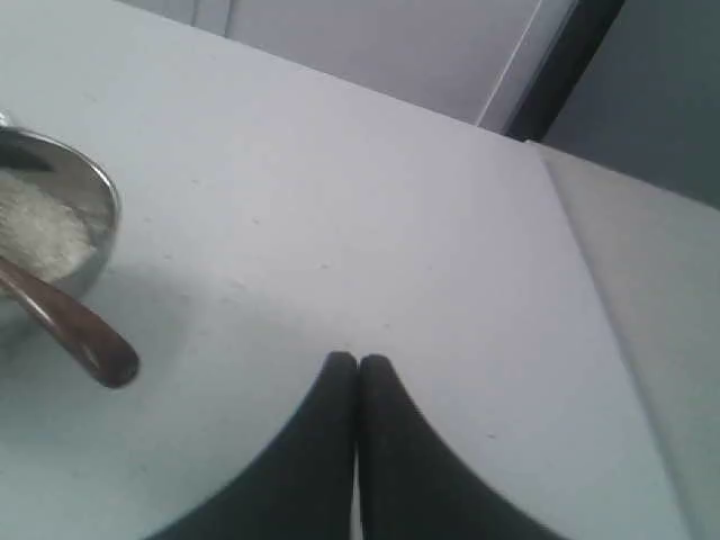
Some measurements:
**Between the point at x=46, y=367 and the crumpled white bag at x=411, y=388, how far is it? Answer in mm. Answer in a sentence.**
No crumpled white bag in view, so I can't say.

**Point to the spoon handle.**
x=79, y=331

